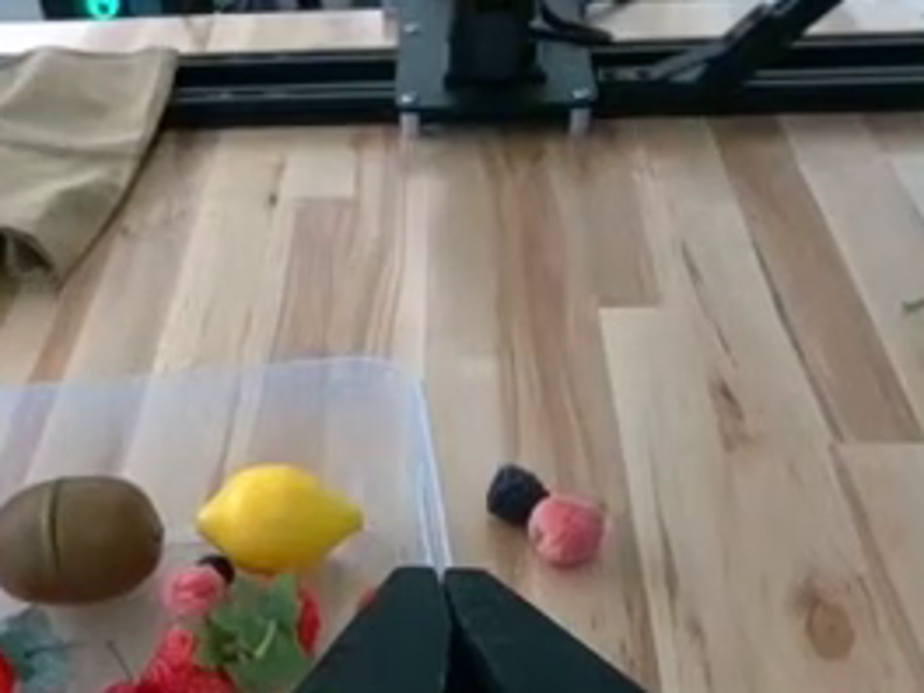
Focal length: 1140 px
(1) Starting at the kiwi in the picture, which horizontal direction leads toward the yellow lemon, left or right?
Solution: right
(2) Turned a quarter turn clockwise, would the yellow lemon sit above the kiwi in the picture?
Solution: no
